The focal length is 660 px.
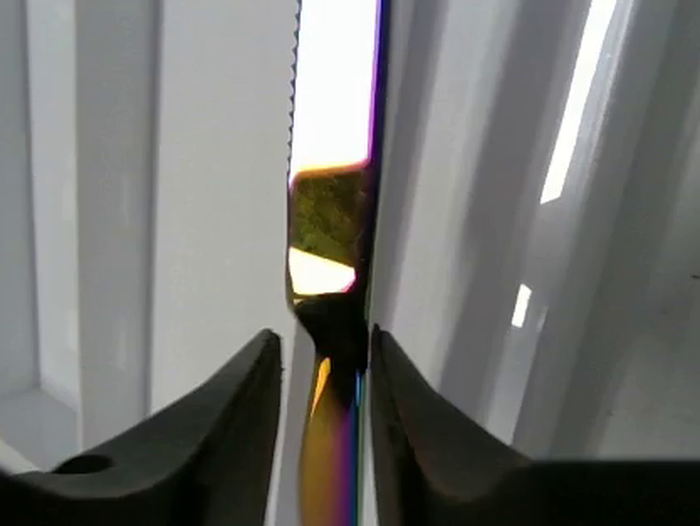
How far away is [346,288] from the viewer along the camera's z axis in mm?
130

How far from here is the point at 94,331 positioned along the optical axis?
0.827ft

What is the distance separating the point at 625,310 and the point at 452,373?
2.15 inches

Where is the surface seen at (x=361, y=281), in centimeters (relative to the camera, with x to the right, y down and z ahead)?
(0.2, 0.4, 13.0)

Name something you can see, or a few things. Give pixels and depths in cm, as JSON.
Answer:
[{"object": "iridescent knife", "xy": [334, 115], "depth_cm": 12.2}]

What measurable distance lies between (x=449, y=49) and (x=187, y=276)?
0.132 meters

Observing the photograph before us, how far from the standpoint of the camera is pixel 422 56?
0.595 ft

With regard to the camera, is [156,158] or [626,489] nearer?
[626,489]

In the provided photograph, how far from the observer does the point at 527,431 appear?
7.42 inches

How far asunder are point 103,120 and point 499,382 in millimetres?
158

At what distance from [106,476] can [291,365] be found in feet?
0.518

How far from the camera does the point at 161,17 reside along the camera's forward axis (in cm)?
22.8

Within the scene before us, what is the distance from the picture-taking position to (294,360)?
8.78 inches

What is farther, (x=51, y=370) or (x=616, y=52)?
(x=51, y=370)

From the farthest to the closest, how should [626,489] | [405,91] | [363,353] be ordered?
1. [405,91]
2. [363,353]
3. [626,489]

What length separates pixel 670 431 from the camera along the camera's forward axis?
16.8 centimetres

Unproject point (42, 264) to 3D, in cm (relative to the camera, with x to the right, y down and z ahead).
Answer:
(-14.3, 0.1, 30.5)

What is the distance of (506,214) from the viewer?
17.8 cm
